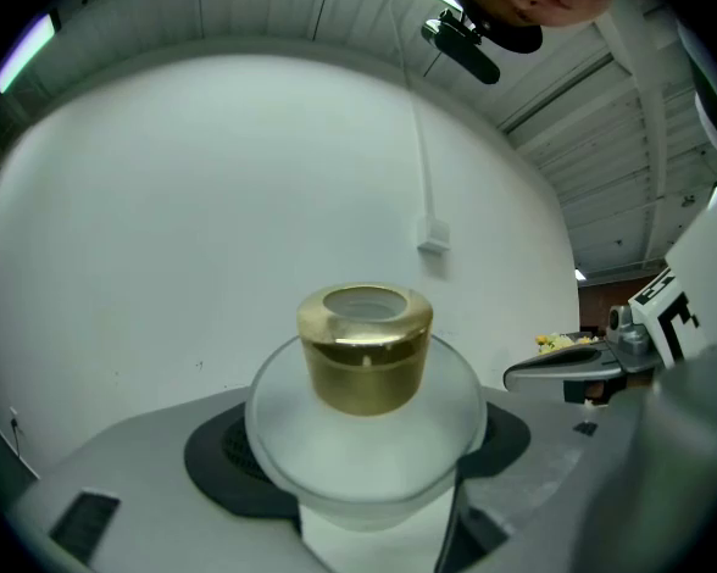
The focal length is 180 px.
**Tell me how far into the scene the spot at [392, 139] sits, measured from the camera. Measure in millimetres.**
approximately 506 mm

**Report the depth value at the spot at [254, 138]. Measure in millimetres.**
approximately 363 mm

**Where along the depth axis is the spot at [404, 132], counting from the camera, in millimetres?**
approximately 532 mm

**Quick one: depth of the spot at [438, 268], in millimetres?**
approximately 482 mm

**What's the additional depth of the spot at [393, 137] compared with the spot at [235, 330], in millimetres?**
approximately 201 mm

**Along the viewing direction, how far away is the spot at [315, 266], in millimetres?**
approximately 376 mm

